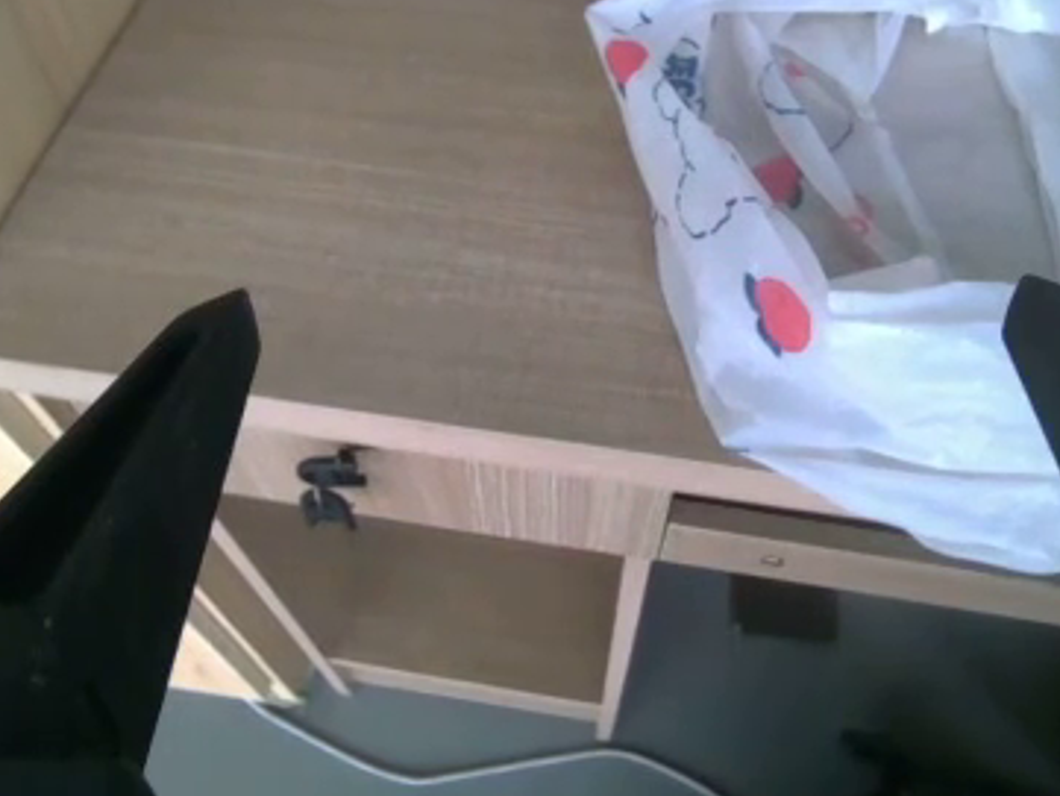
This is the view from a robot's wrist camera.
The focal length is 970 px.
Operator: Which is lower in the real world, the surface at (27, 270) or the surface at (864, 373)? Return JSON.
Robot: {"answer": "surface at (27, 270)"}
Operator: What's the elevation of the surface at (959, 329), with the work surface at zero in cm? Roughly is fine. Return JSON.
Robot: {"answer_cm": 10}
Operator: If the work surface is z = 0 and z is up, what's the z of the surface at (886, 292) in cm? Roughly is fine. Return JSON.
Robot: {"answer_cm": 11}
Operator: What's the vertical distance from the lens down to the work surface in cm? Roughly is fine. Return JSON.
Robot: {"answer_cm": 34}
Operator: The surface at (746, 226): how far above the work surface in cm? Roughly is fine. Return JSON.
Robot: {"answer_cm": 9}
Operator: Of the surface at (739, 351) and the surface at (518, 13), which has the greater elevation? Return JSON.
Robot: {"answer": "surface at (739, 351)"}
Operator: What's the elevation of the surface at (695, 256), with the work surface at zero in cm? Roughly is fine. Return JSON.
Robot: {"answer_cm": 7}
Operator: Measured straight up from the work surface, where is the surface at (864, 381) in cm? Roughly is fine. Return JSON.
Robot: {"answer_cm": 8}
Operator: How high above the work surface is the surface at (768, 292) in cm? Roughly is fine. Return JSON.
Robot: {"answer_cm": 9}
